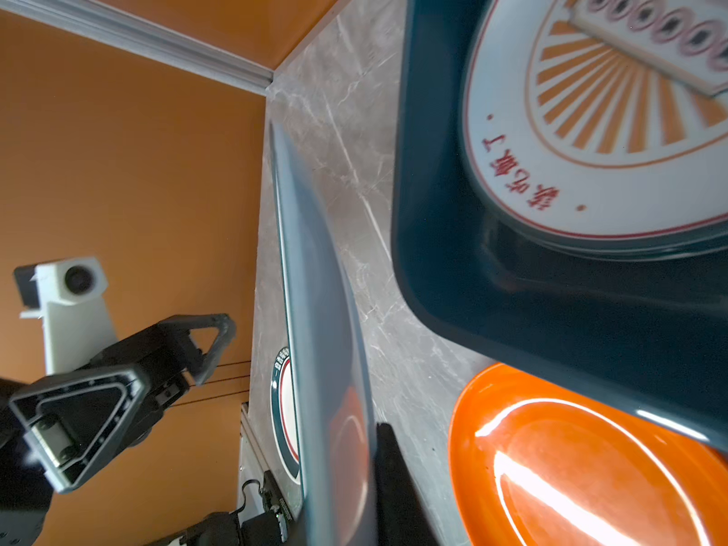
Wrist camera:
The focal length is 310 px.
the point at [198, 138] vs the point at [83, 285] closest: the point at [83, 285]
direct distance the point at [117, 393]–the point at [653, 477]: 11.1 inches
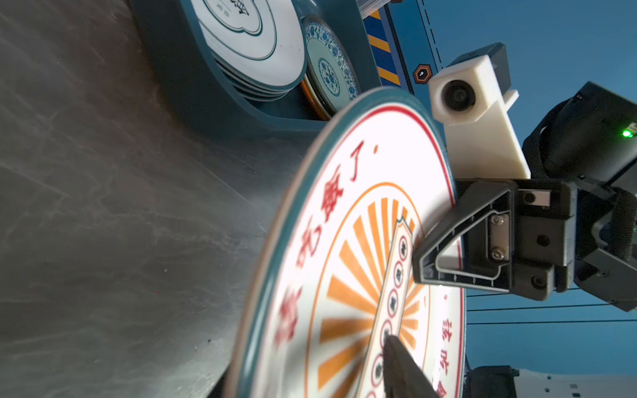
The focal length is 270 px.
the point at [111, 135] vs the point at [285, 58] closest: the point at [111, 135]
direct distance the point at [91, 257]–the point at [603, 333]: 35.0 inches
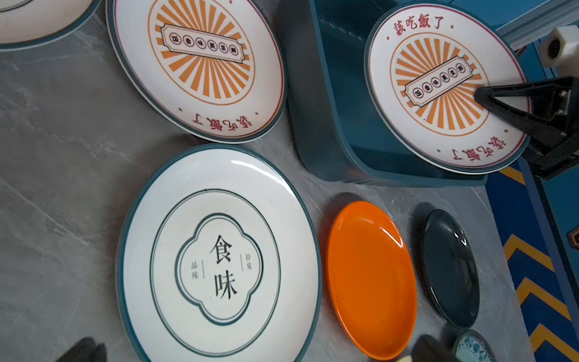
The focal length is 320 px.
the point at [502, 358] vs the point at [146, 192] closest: the point at [146, 192]
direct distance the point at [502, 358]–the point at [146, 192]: 23.6 inches
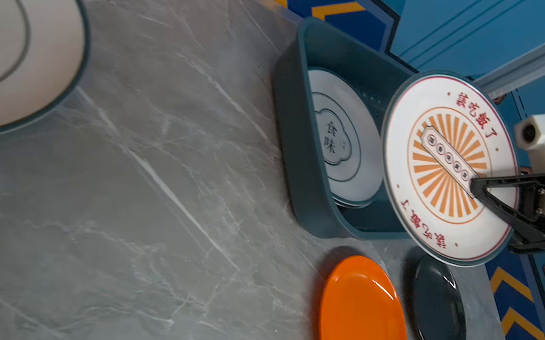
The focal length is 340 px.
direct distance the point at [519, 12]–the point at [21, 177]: 29.7 inches
